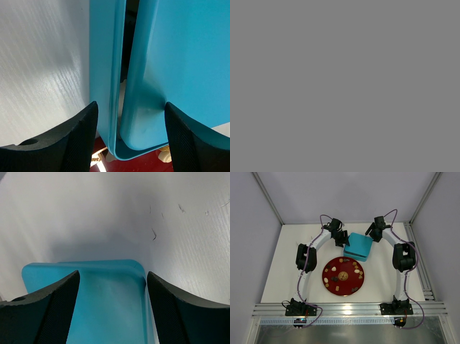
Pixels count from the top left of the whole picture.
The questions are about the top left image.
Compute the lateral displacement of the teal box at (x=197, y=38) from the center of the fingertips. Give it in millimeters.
48 mm to the right
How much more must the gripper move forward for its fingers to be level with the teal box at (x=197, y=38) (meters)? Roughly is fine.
0.03 m
